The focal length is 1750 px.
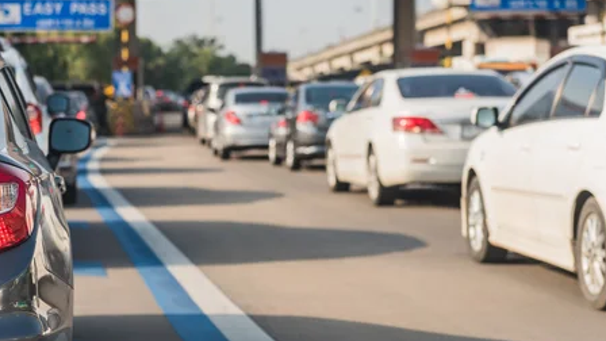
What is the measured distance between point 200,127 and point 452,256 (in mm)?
31673

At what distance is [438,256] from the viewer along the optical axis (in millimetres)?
13278

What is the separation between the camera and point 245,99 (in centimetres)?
3449

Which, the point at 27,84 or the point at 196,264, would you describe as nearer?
the point at 196,264

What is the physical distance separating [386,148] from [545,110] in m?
7.27

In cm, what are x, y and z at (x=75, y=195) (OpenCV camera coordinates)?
(-258, 28, 1983)

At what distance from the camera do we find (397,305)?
1021 cm

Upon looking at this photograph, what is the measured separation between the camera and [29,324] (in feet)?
15.9

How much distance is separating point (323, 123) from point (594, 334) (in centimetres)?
1868

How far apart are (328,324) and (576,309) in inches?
59.0

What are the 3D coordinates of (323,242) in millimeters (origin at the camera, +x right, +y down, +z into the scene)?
(174, 601, 14580)

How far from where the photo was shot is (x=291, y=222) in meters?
16.9

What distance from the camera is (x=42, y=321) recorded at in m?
4.92

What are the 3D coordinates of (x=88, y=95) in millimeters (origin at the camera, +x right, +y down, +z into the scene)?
(-7253, -2540, 59294)

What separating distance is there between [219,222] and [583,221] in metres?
7.34

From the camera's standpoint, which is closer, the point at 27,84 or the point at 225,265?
the point at 225,265

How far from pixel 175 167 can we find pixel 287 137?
2800 mm

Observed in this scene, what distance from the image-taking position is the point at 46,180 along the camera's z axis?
575 centimetres

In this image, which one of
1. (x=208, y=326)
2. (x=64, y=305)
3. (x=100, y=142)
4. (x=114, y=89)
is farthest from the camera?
(x=114, y=89)

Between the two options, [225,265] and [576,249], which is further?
[225,265]

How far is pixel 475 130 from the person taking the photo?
17.7 meters

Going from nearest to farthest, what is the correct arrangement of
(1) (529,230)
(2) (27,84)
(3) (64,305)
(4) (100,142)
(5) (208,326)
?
(3) (64,305)
(5) (208,326)
(1) (529,230)
(2) (27,84)
(4) (100,142)

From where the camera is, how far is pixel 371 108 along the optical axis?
19.4 m
